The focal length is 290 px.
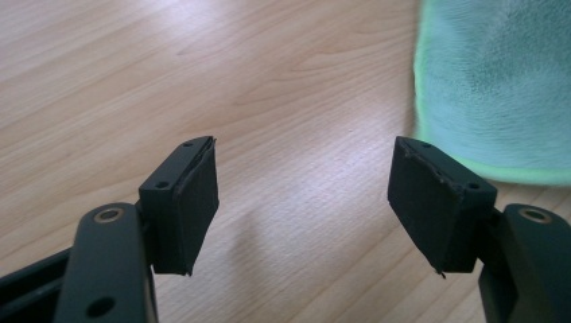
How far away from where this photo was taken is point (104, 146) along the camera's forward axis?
0.157 m

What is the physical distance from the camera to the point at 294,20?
0.194 metres

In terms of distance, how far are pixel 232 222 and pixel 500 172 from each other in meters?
0.131

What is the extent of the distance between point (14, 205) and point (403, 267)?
188mm

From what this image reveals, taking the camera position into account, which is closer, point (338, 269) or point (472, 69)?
point (338, 269)

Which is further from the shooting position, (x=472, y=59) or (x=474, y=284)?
(x=472, y=59)

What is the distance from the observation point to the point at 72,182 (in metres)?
0.148

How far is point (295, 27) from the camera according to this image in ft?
0.626

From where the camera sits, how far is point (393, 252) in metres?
0.129

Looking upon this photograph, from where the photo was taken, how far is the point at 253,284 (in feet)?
0.409

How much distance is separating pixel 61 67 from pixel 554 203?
0.282m

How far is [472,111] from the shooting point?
15.9 centimetres

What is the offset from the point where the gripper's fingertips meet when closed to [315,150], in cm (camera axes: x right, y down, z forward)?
(1.1, -0.1, 4.4)

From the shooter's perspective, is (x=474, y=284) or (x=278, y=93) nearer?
(x=474, y=284)

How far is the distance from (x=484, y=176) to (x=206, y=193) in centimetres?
13.0

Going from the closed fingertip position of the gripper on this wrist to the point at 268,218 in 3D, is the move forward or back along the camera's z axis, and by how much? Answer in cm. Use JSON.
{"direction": "forward", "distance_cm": 2.9}

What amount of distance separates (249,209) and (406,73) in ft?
0.393

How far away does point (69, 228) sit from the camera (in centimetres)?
13.8

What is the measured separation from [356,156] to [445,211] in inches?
3.22

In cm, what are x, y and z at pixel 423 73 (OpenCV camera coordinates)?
(8.1, -5.2, 17.1)

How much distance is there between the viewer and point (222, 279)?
0.413ft

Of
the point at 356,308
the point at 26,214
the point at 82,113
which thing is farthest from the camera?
the point at 82,113

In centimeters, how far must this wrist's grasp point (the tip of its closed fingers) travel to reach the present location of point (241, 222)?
5.1

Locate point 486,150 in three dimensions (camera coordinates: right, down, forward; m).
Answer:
(0.103, -0.006, 0.148)

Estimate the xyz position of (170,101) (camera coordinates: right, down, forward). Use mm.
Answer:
(-66, -35, 168)

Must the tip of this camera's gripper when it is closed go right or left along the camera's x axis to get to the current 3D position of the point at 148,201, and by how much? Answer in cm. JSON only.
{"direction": "left", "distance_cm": 3.9}

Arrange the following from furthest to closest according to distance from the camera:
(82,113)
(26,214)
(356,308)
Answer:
(82,113) → (26,214) → (356,308)
